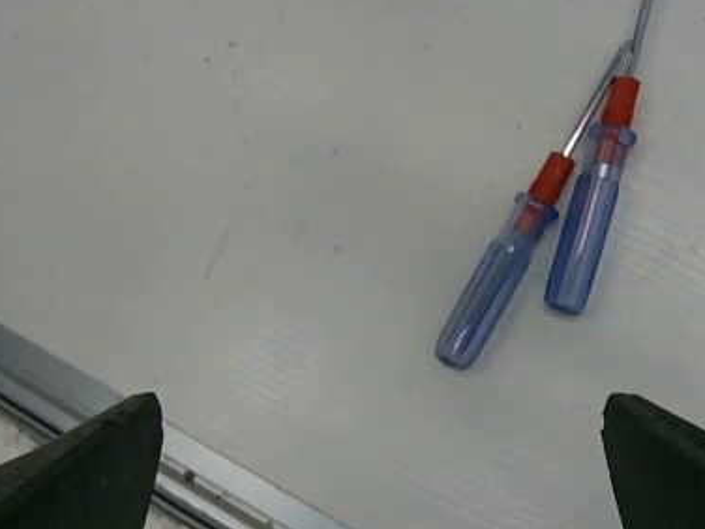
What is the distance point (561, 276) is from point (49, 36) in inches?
12.10

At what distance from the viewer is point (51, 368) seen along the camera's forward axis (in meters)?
0.392

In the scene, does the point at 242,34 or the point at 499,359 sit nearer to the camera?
the point at 499,359

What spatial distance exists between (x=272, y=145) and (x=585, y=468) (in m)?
0.210

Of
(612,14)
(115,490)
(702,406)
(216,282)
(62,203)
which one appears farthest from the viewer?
(62,203)

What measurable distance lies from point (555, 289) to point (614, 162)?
0.191 feet

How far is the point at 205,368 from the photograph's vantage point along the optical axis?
1.195 feet

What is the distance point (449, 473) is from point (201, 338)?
137mm

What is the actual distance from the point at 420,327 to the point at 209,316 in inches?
4.22

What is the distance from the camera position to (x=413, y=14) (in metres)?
0.354

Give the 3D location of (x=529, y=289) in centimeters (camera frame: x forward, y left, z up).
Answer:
(32.0, -7.8, -1.1)

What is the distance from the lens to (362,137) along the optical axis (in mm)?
354

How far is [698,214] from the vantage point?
0.995ft

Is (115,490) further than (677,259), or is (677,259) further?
(677,259)

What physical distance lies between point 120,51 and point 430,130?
6.97 inches

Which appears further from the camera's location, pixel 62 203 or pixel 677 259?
pixel 62 203

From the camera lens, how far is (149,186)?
38.7 centimetres

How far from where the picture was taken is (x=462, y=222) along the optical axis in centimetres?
33.4

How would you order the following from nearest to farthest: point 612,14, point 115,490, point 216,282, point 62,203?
point 115,490, point 612,14, point 216,282, point 62,203

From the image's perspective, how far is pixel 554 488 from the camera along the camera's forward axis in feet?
1.006

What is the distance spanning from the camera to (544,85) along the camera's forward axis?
1.084ft

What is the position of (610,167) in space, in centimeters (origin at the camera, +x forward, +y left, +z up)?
(30.4, -10.7, 4.0)

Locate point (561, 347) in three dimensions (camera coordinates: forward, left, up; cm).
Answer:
(31.3, -9.0, -3.6)
